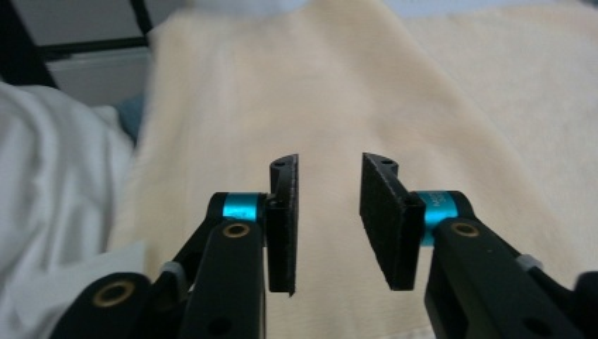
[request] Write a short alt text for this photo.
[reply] An open black gripper with blue bands is poised over a cream-coloured cloth, with white fabric off to the left.
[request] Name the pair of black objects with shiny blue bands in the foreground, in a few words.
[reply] Robot gripper fingers
[request] what depth is the point at (447, 89) at
[reply] Its depth is about 0.319 m.
[request] If I'm looking through this camera, how far away is the spot @ (353, 92)?
[reply] The spot @ (353, 92) sits about 0.312 m away.
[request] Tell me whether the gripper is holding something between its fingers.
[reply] No, there is nothing between the gripper's fingers.
